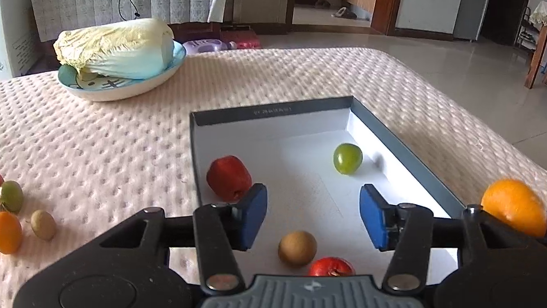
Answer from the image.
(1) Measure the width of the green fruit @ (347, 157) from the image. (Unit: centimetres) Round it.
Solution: Approx. 3 cm
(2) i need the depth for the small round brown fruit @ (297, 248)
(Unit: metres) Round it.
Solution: Approx. 0.18 m
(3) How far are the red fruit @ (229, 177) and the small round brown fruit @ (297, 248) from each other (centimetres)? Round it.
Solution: Approx. 8 cm
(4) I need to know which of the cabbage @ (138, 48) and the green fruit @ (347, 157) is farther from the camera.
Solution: The cabbage
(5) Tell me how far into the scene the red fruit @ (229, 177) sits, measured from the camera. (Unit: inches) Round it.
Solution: Approx. 9 in
